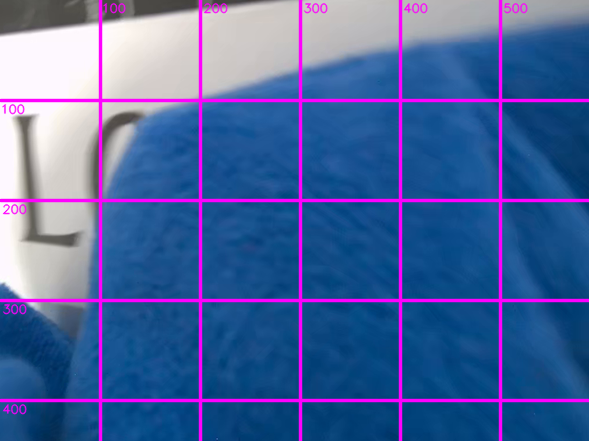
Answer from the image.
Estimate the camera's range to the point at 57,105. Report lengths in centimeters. 11.7 centimeters
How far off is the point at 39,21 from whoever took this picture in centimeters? 11.3 centimeters
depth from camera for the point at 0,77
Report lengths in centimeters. 11.8 centimeters
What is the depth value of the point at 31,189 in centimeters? 12.5 centimeters
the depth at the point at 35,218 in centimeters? 12.7 centimeters
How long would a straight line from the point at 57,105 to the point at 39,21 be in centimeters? 2.7 centimeters
